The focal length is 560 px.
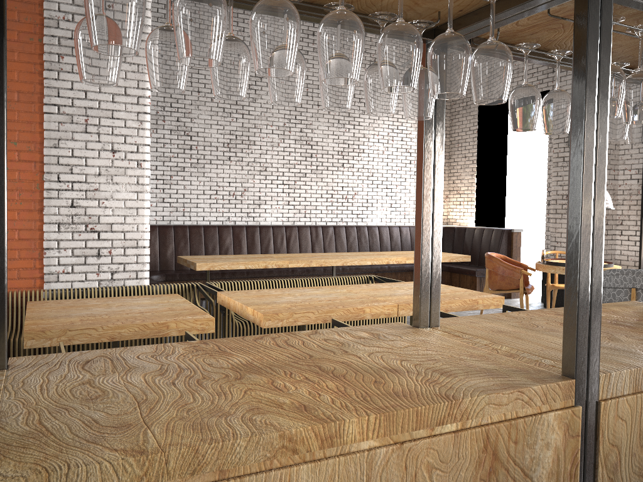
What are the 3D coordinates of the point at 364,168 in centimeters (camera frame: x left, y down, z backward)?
(-77, -110, -1001)

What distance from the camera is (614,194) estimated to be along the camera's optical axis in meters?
7.67

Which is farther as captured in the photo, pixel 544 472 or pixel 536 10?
pixel 536 10

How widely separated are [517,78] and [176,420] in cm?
949

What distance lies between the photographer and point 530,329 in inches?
69.9

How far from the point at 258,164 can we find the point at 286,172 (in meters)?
0.51

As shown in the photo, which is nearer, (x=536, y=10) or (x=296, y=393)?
(x=296, y=393)

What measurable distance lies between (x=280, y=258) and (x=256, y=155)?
249cm

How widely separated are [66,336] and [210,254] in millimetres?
5309

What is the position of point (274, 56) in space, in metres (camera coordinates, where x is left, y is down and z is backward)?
(0.09, -0.33, -1.05)

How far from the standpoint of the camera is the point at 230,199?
29.2ft

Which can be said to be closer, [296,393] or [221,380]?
[296,393]

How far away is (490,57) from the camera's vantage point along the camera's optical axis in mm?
1296

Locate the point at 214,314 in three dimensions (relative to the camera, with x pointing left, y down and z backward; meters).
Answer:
(0.87, 0.69, -4.51)

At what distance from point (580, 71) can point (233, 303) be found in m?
3.09

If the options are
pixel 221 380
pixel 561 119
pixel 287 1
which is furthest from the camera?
pixel 561 119

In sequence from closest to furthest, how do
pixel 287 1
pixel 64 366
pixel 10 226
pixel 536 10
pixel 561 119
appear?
pixel 287 1, pixel 64 366, pixel 536 10, pixel 561 119, pixel 10 226

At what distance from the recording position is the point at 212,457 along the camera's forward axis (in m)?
0.88

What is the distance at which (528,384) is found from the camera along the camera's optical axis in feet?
3.97

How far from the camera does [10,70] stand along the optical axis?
14.4 ft

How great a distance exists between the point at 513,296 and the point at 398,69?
28.2 ft

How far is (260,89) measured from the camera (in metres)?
9.06

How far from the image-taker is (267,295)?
416cm
